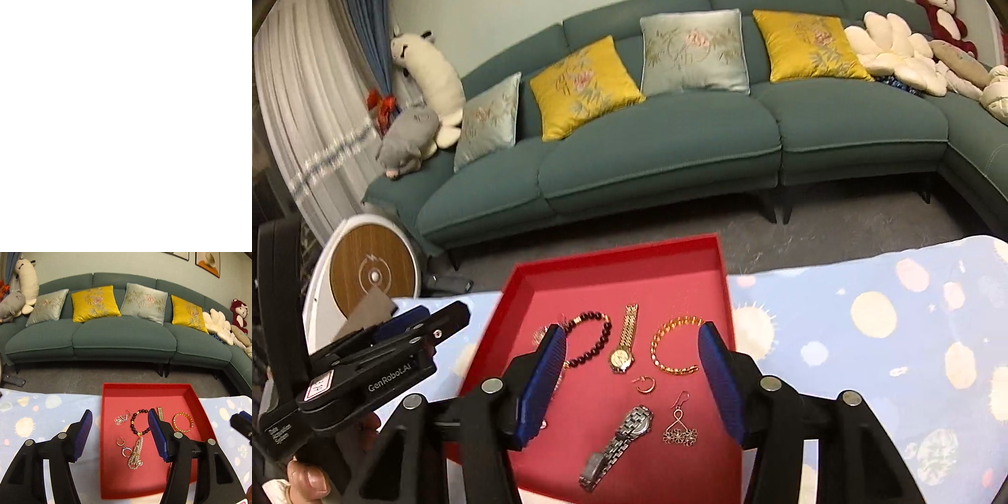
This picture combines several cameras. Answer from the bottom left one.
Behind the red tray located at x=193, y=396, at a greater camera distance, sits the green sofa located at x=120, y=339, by 17 inches.
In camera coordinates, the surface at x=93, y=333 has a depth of 28 inches.
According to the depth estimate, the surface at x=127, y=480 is 6 inches from the camera.
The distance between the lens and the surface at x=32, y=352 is 26 inches.
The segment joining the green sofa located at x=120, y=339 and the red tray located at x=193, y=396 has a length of 22 inches.
